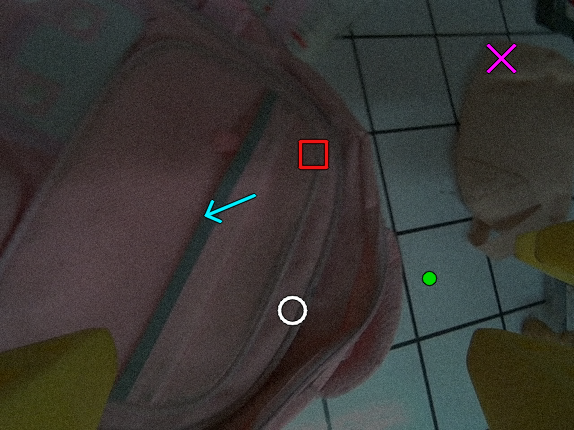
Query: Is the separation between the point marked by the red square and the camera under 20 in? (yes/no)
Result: yes
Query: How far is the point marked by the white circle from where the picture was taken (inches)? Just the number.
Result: 9.2
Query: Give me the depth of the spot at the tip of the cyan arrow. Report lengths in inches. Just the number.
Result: 8.8
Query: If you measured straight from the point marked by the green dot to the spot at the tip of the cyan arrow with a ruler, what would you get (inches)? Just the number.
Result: 9.0
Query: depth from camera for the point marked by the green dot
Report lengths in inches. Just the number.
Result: 13.3
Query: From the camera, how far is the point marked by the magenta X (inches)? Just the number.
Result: 14.9
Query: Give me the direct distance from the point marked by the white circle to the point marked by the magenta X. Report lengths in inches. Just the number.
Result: 14.1
